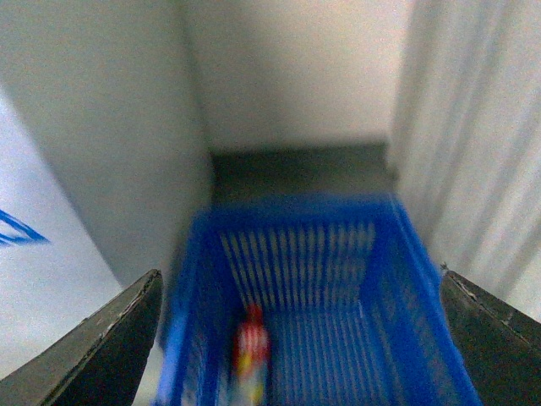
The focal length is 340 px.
the drink at (251, 350) observed depth (millimetres) = 578
extra depth of the spot at (322, 362) over the spot at (478, 301) (millimetres) = 514
the spot at (292, 320) farther than the spot at (522, 335) by (millimetres) = 580
range the spot at (228, 373) to the drink at (251, 350) (millimetres) = 53
the spot at (228, 373) z distance from camera (millimetres) = 547
sensor-to-spot at (129, 353) distance (millimetres) = 81
depth to the spot at (300, 353) (millimetres) = 610
the spot at (322, 362) / the spot at (522, 335) distance (millimetres) = 583
